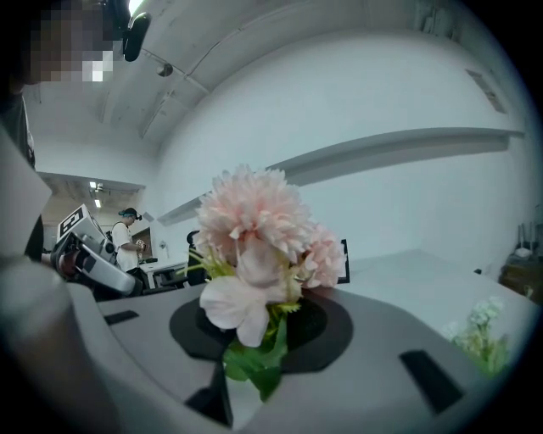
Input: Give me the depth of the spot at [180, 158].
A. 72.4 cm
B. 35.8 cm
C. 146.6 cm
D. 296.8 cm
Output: C
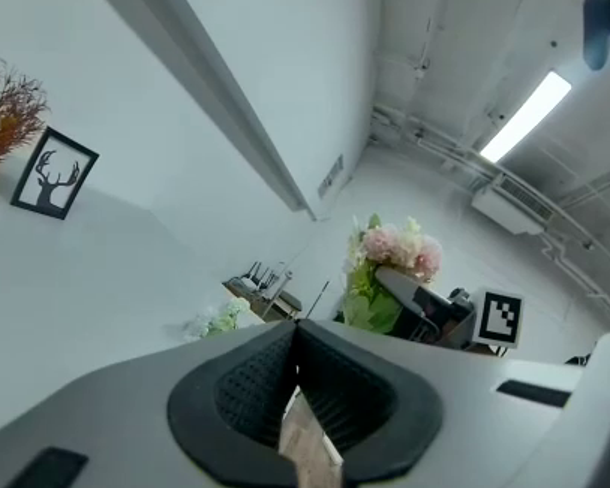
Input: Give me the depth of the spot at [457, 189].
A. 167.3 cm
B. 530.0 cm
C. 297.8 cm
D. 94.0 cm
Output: C
